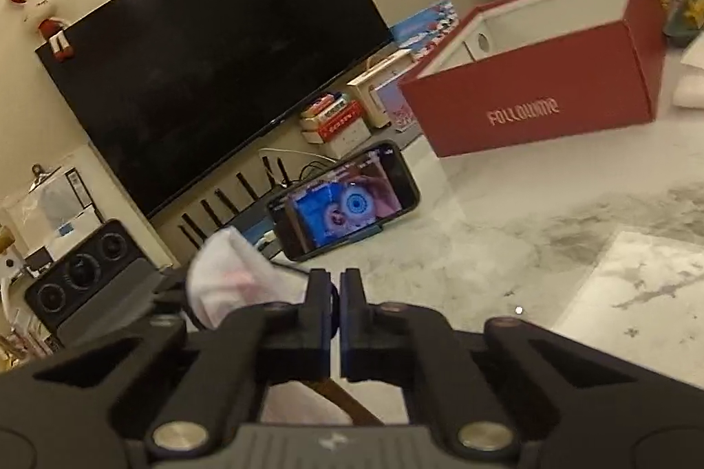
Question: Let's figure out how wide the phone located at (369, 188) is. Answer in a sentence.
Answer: Width-wise, the phone located at (369, 188) comes in at 74 mm.

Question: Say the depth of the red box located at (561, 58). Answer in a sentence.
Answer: From the viewpoint of this photo, the red box located at (561, 58) is 444 mm away.

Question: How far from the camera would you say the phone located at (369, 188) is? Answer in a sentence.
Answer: The phone located at (369, 188) appears at a camera distance of 542 mm.

